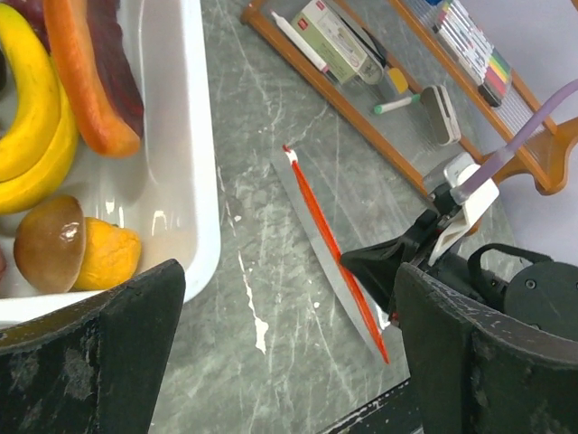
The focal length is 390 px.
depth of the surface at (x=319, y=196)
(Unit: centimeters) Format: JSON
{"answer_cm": 52.3}
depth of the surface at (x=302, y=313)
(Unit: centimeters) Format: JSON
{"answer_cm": 46.2}
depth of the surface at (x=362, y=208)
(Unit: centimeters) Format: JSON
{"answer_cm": 56.0}
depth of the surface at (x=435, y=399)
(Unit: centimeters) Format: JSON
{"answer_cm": 9.9}
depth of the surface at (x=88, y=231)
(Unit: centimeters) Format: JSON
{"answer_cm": 31.1}
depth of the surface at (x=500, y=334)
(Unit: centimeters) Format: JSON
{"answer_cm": 7.6}
